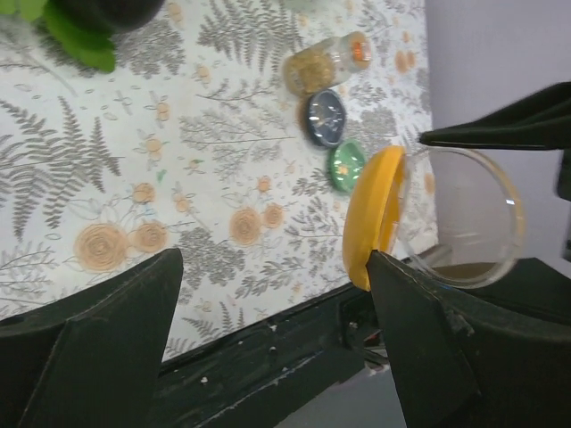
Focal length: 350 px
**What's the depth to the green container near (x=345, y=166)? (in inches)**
approximately 19.1 inches

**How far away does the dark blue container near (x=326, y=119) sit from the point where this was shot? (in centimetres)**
approximately 45.0 centimetres

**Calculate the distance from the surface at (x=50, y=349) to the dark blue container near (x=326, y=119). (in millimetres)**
approximately 426 millimetres

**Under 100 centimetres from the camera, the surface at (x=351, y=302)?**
yes

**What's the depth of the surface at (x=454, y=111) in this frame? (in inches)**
approximately 27.5 inches

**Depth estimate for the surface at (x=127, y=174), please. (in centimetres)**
approximately 29.7 centimetres

